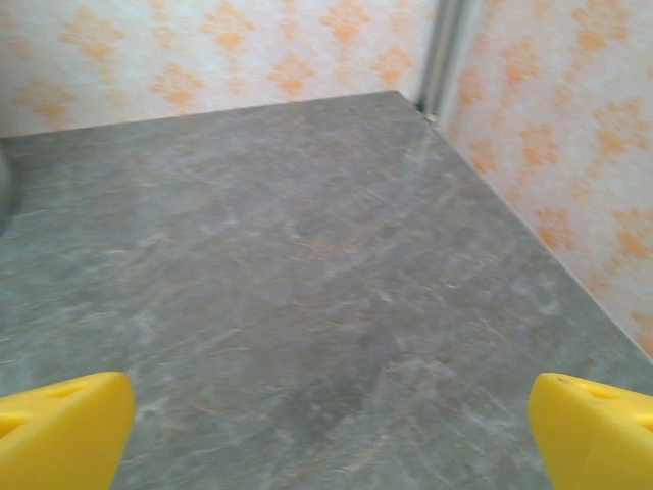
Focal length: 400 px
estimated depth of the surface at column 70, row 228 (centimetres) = 36.1
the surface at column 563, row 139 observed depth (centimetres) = 39.2
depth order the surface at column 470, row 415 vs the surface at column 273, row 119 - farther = surface at column 273, row 119
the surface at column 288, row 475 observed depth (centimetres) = 23.3
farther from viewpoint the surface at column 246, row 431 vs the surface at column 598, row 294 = surface at column 598, row 294
